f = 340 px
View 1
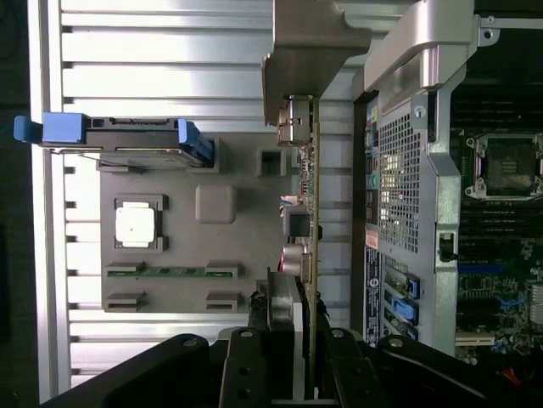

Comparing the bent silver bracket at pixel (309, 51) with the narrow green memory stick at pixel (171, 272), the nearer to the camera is the bent silver bracket.
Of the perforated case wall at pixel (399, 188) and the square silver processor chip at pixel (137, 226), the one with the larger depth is the square silver processor chip.
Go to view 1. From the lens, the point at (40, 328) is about 39.4 cm away.
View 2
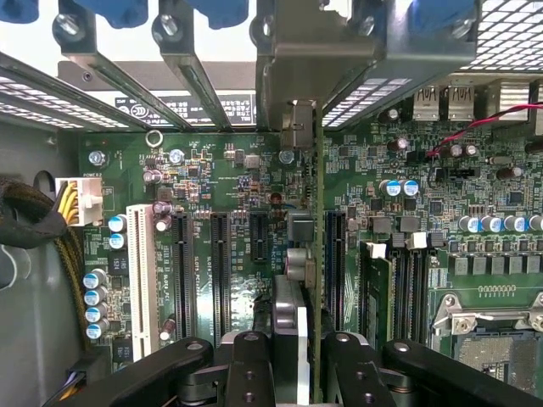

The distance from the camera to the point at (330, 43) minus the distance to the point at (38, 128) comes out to -7.9 cm.
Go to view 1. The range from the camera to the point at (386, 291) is 36.9 cm.
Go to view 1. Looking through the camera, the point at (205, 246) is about 38.7 cm away.
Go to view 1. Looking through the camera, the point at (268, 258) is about 39.1 cm away.
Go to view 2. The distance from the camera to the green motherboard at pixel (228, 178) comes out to 17.9 cm.
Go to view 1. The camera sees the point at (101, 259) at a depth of 38.3 cm.
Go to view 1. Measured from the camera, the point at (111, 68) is 38.3 cm away.
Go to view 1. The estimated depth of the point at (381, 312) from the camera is 38.1 cm.
